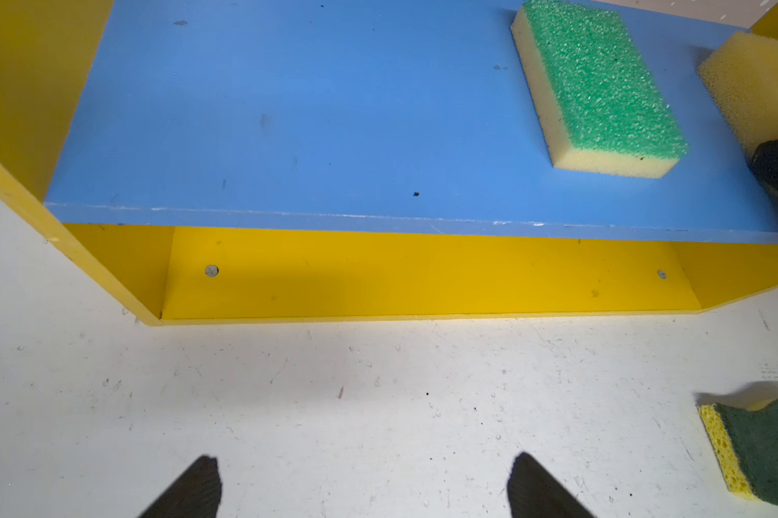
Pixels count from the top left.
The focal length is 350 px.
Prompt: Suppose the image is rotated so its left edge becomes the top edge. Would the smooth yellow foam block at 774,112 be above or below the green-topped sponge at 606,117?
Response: below

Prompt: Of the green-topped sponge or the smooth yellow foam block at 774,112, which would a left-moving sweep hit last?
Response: the green-topped sponge

